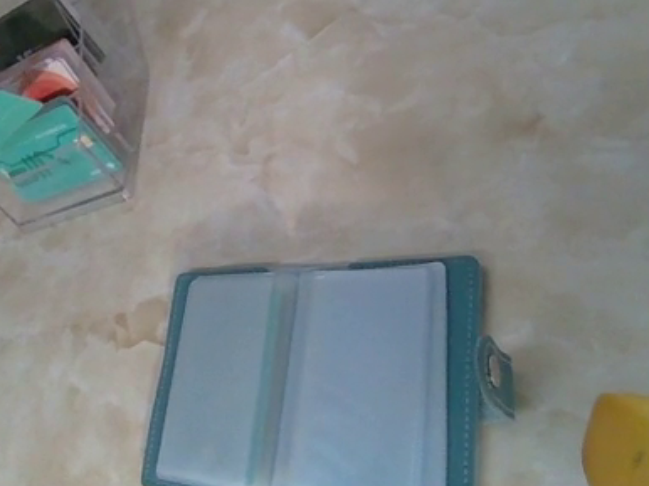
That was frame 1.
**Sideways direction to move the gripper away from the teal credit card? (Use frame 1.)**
Right.

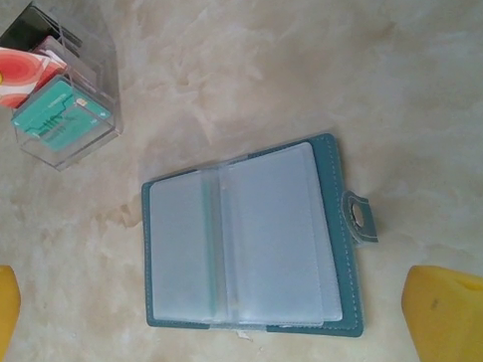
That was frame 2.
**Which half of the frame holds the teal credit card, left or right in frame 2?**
Left.

